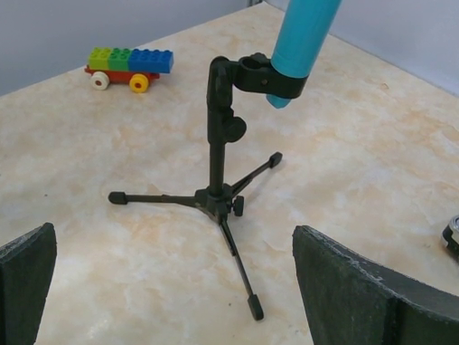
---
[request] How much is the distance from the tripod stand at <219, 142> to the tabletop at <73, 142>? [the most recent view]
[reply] 27 cm
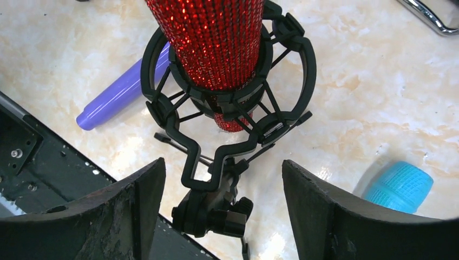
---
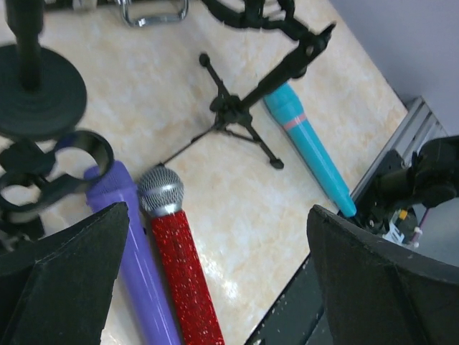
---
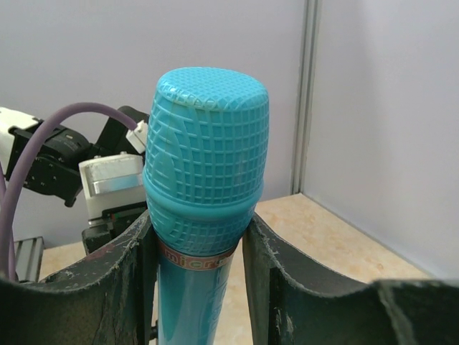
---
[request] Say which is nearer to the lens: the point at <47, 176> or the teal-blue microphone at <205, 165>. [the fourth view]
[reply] The teal-blue microphone at <205, 165>
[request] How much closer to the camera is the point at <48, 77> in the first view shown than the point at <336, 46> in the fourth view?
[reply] 11 cm
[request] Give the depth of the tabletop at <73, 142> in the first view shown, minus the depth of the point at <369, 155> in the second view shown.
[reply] 24 cm
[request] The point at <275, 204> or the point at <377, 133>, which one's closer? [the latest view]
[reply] The point at <377, 133>
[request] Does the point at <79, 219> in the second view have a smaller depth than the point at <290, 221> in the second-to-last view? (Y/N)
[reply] Y
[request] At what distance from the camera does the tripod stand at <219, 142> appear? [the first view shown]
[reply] 34 cm
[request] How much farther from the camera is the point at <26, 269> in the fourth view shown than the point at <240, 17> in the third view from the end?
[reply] 53 cm
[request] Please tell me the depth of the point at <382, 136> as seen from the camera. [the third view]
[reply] 62 cm
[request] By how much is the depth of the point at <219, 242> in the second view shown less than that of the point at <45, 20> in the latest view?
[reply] 27 cm
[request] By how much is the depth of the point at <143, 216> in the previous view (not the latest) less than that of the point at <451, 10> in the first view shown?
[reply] 26 cm
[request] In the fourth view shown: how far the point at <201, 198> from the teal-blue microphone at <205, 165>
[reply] 1 cm
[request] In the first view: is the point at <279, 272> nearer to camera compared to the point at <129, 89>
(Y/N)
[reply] Y
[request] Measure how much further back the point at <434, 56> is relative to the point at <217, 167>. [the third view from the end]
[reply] 15 cm
